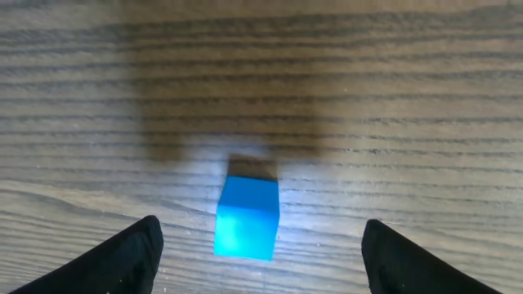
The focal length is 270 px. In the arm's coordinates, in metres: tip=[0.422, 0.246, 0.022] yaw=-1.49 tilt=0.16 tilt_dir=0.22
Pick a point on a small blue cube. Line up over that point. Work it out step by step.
Small blue cube: at (247, 217)
Where the gripper would land: (262, 216)
Gap right in the image: about -0.006 m
Gap up in the image: about -0.001 m
Image right, in the arm's axes = (cos(yaw), sin(yaw)) = (cos(-1.49), sin(-1.49)) = (0.081, -0.997)
Image up, in the arm's axes = (-sin(yaw), cos(yaw)) = (0.997, 0.081)
Move = gap right * image right + gap up * image up = -0.006 * (0.081, -0.997) + (-0.001) * (0.997, 0.081) = (-0.001, 0.006) m
Goal = tip + move = (0.422, 0.246) + (-0.001, 0.006) = (0.421, 0.252) m
Length of the move = sqrt((-0.001)^2 + 0.006^2) = 0.006 m
Lined up already (within 0.02 m)? 0.006 < 0.02, so yes
